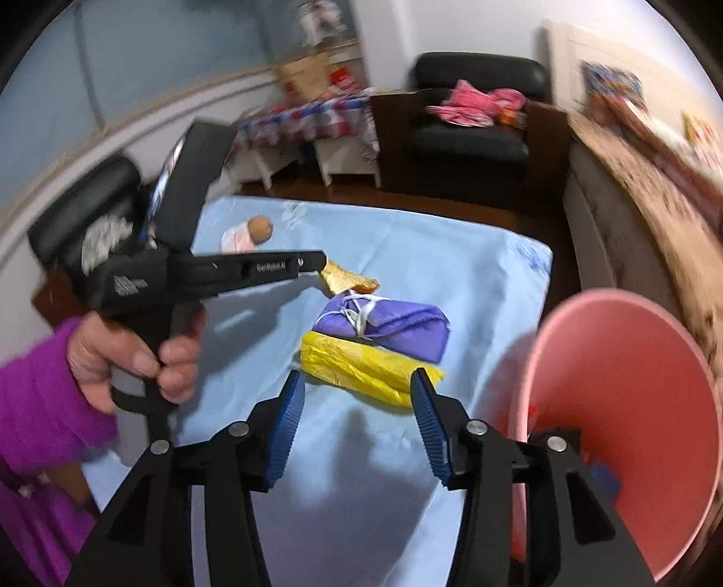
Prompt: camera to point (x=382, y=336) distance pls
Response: ~19.3 centimetres

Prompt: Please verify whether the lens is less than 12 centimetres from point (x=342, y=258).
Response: No

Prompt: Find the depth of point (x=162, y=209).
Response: ~11.0 centimetres

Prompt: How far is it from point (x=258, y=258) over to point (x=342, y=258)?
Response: ~15.0 centimetres

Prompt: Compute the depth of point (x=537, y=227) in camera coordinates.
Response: ~100.8 centimetres

